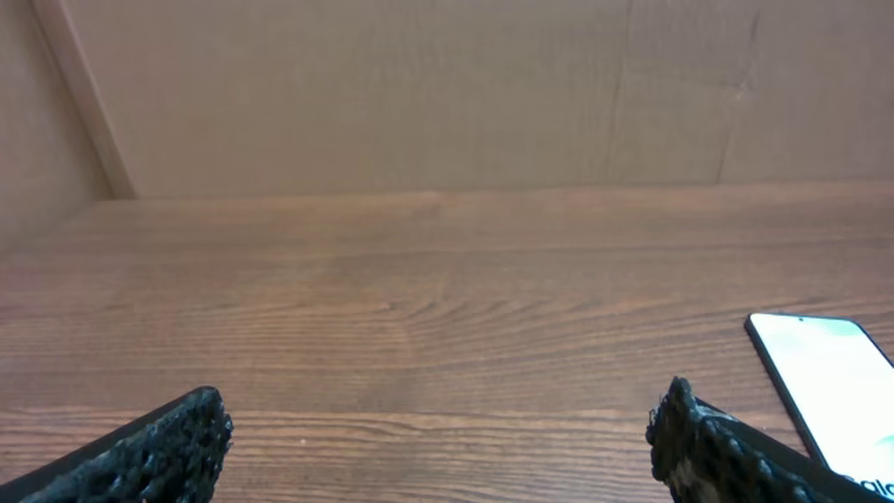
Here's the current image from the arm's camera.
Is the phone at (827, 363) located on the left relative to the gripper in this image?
Nope

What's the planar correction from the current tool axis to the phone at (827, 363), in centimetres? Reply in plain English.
The gripper should go 26.0 cm to the right and 13.2 cm down.

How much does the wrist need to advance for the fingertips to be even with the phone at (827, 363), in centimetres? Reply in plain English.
Approx. 17.2 cm.

